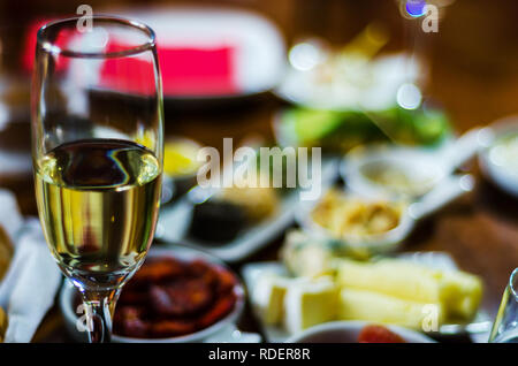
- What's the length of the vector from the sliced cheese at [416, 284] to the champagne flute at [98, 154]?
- 23.2 centimeters.
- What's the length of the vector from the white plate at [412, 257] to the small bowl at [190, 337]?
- 20.9 centimeters.
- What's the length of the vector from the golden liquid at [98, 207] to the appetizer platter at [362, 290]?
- 21.7 centimeters.
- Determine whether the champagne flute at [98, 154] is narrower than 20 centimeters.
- Yes.
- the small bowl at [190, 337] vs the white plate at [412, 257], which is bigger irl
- The white plate.
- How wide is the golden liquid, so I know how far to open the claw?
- 6.1 centimeters.
